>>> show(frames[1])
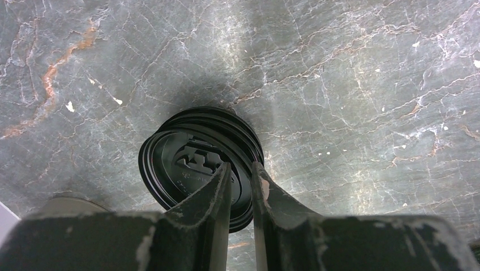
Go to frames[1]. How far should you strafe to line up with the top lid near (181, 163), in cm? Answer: Left: 4.4 cm
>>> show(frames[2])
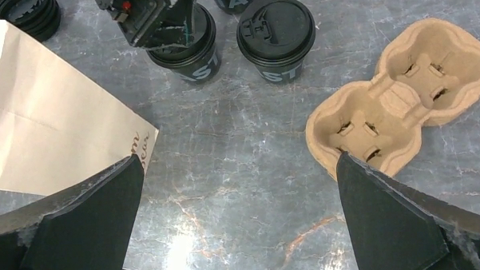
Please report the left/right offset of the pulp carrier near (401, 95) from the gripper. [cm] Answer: Right: 17.1 cm
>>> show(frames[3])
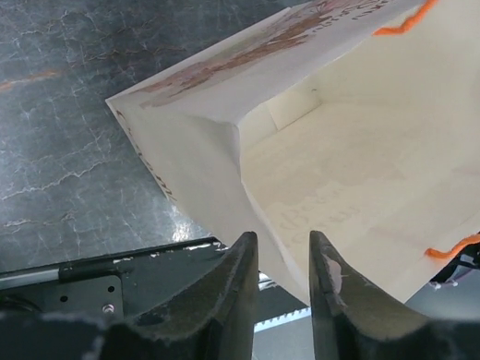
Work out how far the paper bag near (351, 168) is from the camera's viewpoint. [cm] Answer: 31.1 cm
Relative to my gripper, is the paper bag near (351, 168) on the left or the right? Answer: Right
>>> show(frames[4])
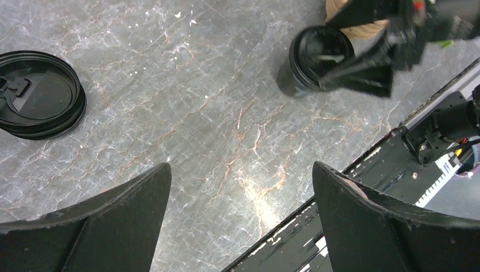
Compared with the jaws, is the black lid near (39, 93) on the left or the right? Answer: Left
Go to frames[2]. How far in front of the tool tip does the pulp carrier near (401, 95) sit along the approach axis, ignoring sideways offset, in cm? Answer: 17.4 cm
